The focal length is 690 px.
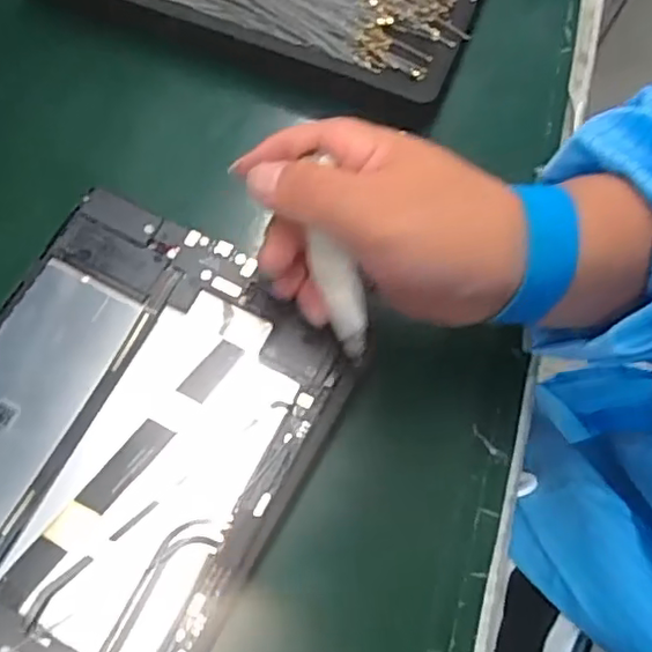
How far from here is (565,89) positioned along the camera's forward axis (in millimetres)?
419

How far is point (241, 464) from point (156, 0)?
0.267 metres

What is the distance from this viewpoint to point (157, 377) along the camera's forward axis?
0.983ft

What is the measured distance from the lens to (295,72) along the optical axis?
386 millimetres

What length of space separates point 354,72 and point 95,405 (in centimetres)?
22.4

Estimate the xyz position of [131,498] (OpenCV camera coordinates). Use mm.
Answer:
(-82, 72, 274)

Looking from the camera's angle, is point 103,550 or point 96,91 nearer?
point 103,550

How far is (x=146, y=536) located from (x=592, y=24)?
388 mm

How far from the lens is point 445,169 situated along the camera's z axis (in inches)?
10.29

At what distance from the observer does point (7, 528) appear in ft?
0.854

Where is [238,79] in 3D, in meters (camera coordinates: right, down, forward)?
(-0.052, -0.139, 0.395)

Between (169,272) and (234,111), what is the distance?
0.446ft

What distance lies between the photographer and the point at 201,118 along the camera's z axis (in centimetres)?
41.0

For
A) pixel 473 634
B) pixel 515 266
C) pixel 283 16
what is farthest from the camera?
pixel 283 16

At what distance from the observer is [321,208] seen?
0.257 meters

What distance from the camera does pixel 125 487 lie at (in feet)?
0.904

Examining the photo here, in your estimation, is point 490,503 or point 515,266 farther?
point 490,503

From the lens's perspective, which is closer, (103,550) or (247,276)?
(103,550)

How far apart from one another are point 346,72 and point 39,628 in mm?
309

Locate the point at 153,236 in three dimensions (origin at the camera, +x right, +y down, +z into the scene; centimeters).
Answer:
(-8.3, -4.2, 32.0)

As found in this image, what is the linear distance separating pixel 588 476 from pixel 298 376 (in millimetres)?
133

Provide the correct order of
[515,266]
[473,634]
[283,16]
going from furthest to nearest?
[283,16] → [473,634] → [515,266]

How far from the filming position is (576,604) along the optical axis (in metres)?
0.271
